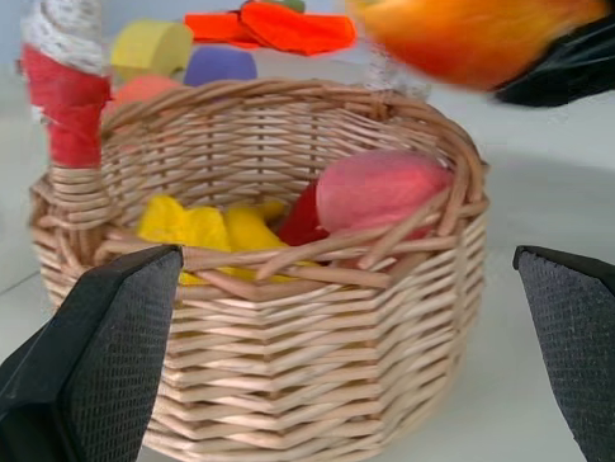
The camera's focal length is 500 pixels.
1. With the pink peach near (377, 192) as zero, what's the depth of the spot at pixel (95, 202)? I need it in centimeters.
-6.9
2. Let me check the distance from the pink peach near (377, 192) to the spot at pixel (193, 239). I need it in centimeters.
8.5
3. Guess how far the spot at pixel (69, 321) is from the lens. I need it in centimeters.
6.8
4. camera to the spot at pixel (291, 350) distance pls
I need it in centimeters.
16.7
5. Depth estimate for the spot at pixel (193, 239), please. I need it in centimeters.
21.9
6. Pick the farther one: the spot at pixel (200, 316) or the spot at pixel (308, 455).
spot at pixel (308, 455)
